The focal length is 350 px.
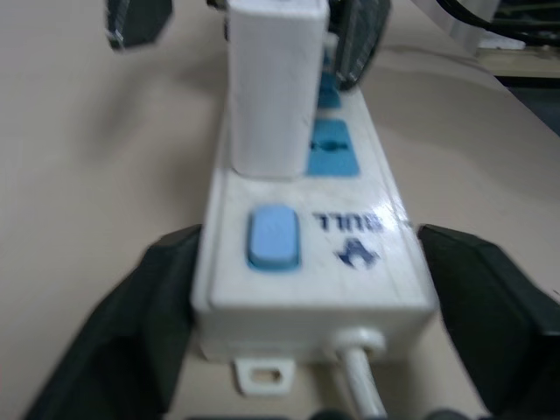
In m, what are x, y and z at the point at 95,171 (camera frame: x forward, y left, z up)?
(0.145, 0.078, 0.017)

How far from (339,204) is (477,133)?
136 millimetres

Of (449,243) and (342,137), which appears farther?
(342,137)

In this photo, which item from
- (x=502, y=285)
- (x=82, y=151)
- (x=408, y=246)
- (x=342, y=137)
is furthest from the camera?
(x=82, y=151)

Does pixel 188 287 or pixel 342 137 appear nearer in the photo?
pixel 188 287

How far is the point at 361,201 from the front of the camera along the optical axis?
0.336 ft

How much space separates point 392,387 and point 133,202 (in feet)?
0.36

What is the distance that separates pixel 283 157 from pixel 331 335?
0.05m

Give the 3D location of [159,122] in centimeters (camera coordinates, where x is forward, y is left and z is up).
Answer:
(17.3, 6.0, 4.5)

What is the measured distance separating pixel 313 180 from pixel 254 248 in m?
0.03

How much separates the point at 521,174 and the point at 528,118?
6.5 centimetres

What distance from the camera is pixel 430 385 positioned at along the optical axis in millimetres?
98

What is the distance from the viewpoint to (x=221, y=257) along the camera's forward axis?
0.09 meters

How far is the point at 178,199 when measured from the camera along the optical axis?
0.454 feet

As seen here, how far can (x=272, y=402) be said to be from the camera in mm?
92

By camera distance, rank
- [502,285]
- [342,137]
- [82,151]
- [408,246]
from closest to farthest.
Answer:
[502,285], [408,246], [342,137], [82,151]

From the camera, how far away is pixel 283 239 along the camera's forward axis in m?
0.09

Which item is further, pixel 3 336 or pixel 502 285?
pixel 3 336

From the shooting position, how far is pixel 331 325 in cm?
8.3

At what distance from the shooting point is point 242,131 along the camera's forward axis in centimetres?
9.5

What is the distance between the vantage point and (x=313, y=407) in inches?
3.60

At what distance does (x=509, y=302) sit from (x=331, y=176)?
0.06 meters

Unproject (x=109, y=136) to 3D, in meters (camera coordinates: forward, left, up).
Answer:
(0.163, 0.081, 0.036)
